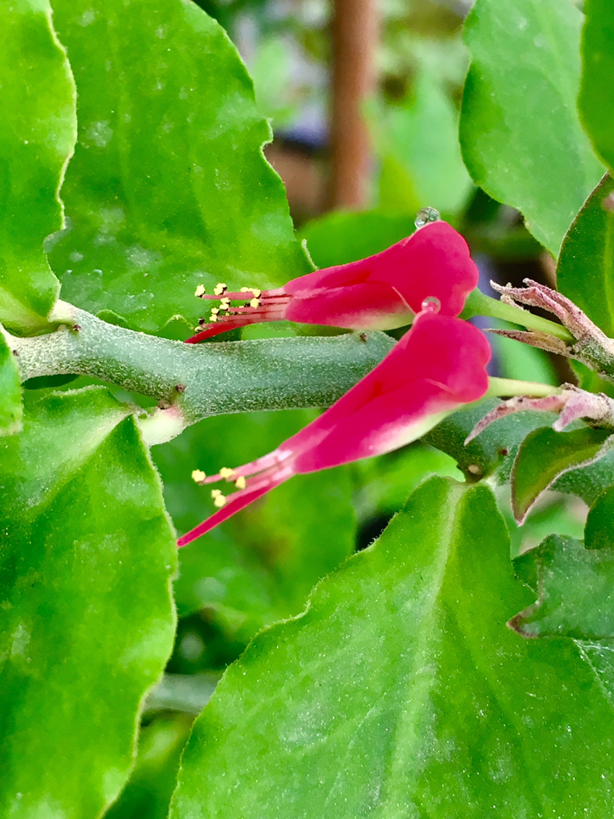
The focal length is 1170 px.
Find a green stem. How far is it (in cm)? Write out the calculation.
Position in the image: (201, 368)
Edge pixels: (10, 348), (364, 375)
Span in the image = sqrt((364 - 10)^2 + (375 - 348)^2) = 355 px
Real span: about 2.2 cm
Distance from the camera = focal length * real span / span in the image = 1170 * 2.2 / 355 = 7.3 cm
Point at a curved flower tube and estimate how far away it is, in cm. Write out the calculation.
Position in the image: (371, 412)
Edge pixels: (178, 542), (485, 338)
Span in the image = sqrt((485 - 178)^2 + (542 - 338)^2) = 369 px
Real span: about 1.9 cm
Distance from the camera = focal length * real span / span in the image = 1170 * 1.9 / 369 = 6.0 cm
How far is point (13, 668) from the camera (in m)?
0.07
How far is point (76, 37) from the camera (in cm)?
7.6
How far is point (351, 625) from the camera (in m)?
0.07
